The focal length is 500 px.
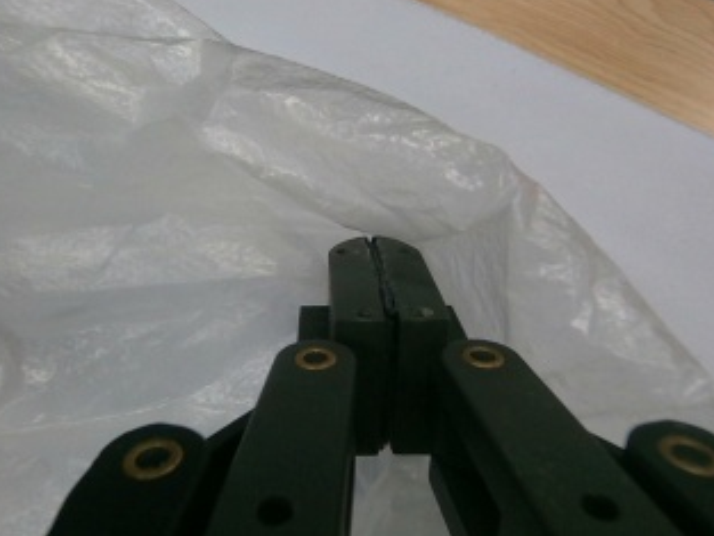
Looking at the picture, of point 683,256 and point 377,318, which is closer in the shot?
point 377,318

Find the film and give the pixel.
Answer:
[350, 165]

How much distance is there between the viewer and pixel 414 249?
107 mm

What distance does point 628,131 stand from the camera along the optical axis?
0.489ft

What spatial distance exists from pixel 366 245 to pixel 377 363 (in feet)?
0.118

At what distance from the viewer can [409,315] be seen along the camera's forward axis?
81 mm

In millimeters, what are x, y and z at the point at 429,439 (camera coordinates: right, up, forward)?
(12, -29, 83)

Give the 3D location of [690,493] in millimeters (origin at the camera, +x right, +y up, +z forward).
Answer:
(35, -24, 53)

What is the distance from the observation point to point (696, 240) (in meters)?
0.129

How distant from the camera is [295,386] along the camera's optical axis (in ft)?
0.221

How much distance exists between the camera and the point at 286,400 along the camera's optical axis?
0.065m

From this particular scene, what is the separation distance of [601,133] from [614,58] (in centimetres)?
5.1

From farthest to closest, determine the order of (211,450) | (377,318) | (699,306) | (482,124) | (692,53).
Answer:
(692,53)
(482,124)
(699,306)
(377,318)
(211,450)

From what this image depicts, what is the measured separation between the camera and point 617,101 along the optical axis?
0.511ft

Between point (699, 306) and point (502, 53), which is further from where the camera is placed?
point (502, 53)

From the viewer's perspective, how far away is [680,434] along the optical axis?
0.061m

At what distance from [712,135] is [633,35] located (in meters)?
0.051

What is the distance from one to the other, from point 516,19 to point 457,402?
0.569 ft
